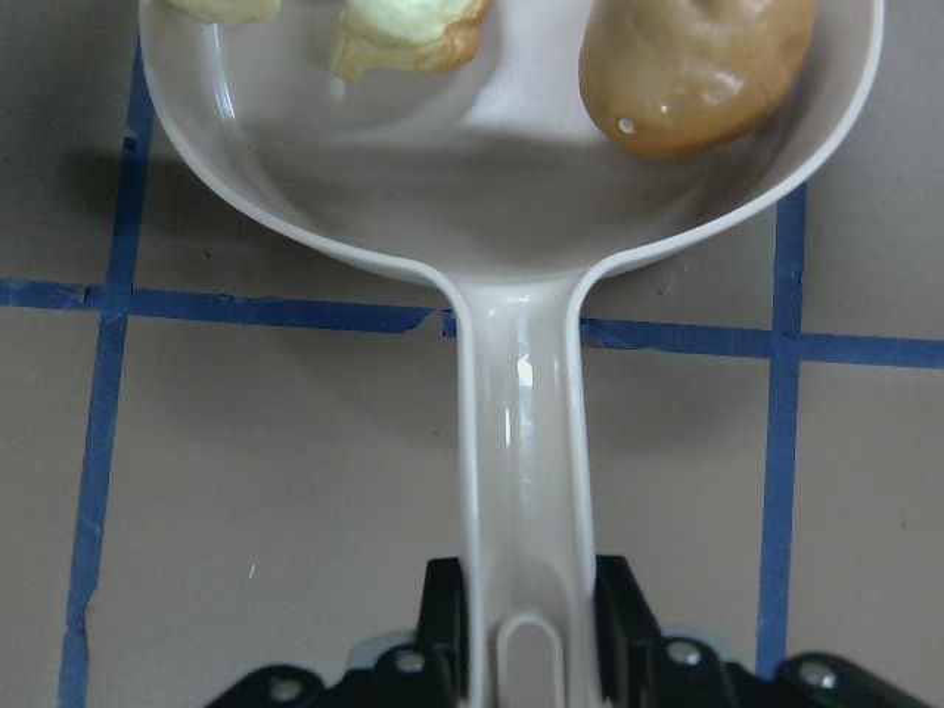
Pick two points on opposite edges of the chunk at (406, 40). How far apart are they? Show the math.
Actual size ~ 4.8 cm
Edges: (335, 40), (480, 40)
Size in pixels = 480 - 335 = 145 px
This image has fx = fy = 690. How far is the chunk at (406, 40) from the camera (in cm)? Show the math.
Depth = focal length * actual size / size in pixels = 690 * 4.8 / 145 = 22.8 cm
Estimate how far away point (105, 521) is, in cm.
24.1
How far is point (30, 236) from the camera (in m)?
0.25
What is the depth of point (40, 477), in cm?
24.3
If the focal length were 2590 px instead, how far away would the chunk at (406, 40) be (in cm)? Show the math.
Depth = focal length * actual size / size in pixels = 2590 * 4.8 / 145 = 85.7 cm
